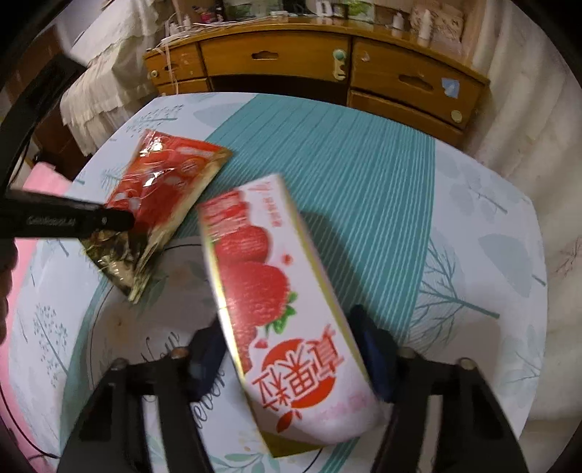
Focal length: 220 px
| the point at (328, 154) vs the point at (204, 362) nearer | the point at (204, 362) |
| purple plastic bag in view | nope |
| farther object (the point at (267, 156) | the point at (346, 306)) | the point at (267, 156) |
